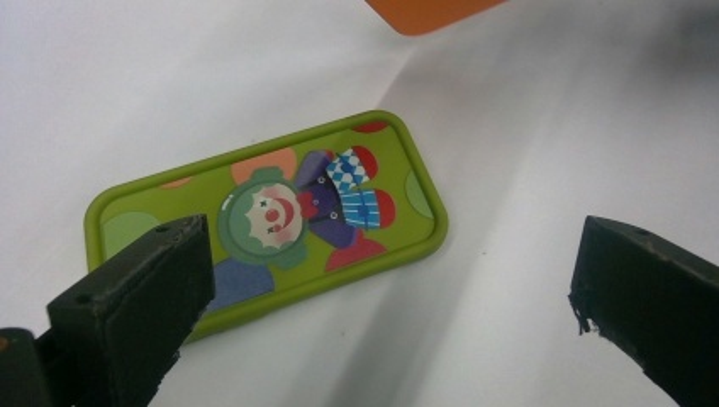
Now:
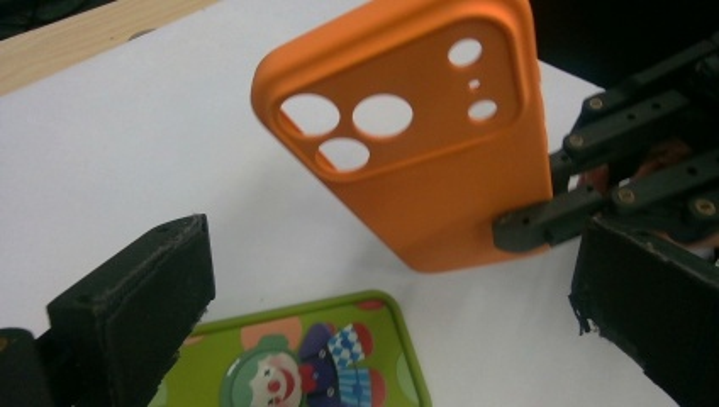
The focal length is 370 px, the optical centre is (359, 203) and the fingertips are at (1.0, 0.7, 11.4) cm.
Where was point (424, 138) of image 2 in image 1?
out of view
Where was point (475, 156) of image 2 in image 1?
out of view
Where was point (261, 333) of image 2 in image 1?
[253, 166]
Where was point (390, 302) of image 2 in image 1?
[395, 122]
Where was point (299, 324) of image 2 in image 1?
[293, 154]
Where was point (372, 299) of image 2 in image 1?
[373, 121]
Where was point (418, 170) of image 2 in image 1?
out of view
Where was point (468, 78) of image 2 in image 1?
out of view
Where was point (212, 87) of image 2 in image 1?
out of view
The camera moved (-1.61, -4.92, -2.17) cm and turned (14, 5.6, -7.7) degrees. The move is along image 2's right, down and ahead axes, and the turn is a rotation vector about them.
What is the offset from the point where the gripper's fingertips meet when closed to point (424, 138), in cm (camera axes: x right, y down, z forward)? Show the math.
Match in image 1: out of view, so can't triangulate
Estimated depth ≈ 11.8 cm
Right of the camera = (x − centre x) × depth / focal length = (424 − 359) × 11.8 / 370 = 2.1 cm
Down from the camera = (y − centre y) × depth / focal length = (138 − 203) × 11.8 / 370 = -2.1 cm
Offset = (right, down, depth) − fingertips = (2.1, -2.1, 11.8) − (1.0, 0.7, 11.4) = (1.1, -2.8, 0.4) cm
Would closing now pinch that exact spot? no
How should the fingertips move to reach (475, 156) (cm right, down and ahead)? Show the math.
Match in image 1: out of view, so can't triangulate
Estimated depth ≈ 12.3 cm
Right of the camera = (x − centre x) × depth / focal length = (475 − 359) × 12.3 / 370 = 3.9 cm
Down from the camera = (y − centre y) × depth / focal length = (156 − 203) × 12.3 / 370 = -1.6 cm
Offset = (right, down, depth) − fingertips = (3.9, -1.6, 12.3) − (1.0, 0.7, 11.4) = (2.9, -2.3, 0.9) cm
Would closing now pinch that exact spot? no
